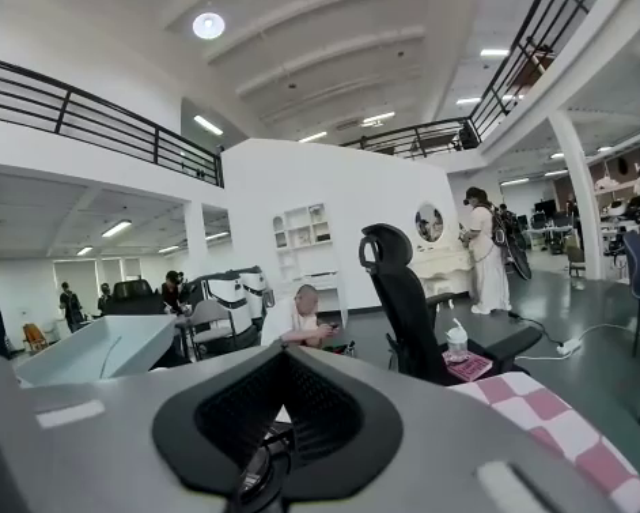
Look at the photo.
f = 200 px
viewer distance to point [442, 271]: 288.2 centimetres
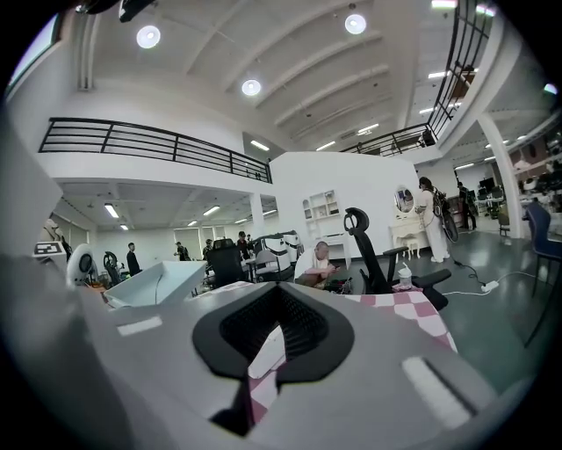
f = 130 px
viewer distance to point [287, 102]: 469.7 centimetres
